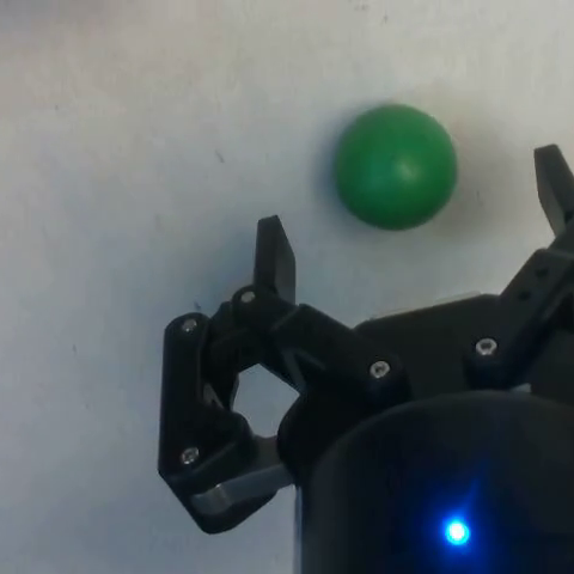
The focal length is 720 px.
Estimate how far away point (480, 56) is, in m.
0.258
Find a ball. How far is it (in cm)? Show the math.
Location: (396, 165)
Opposite edges: (338, 139), (450, 195)
Apparent size = √((450 − 338)² + (195 − 139)²) = 125 px
Physical size ≈ 4.3 cm
Depth = focal length × physical size ÷ apparent size = 720 × 4.3 ÷ 125 = 24.8 cm
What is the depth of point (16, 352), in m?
0.316
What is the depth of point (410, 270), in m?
0.310
